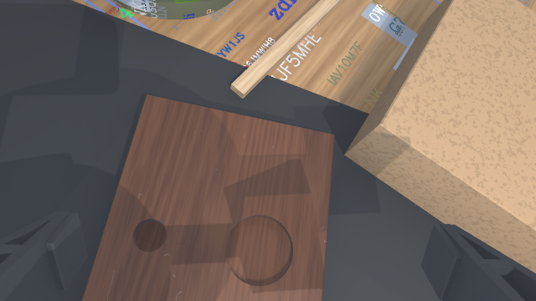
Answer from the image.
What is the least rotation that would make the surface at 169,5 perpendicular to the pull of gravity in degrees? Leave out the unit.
89
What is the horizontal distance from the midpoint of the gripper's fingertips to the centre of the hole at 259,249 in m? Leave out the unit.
0.012
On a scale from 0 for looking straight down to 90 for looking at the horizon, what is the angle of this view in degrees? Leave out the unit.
23
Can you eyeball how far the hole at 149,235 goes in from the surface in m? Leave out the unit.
0.009
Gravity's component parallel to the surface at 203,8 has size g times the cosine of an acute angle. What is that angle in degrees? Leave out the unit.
1
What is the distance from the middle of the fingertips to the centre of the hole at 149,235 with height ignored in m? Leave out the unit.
0.041
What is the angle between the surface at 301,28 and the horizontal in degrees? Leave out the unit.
1
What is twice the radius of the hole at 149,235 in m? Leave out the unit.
0.015
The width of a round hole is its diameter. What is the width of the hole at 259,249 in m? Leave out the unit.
0.034
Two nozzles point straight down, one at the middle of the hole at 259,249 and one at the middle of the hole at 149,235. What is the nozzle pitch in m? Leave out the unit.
0.052
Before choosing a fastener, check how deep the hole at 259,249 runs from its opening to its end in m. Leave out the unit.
0.004
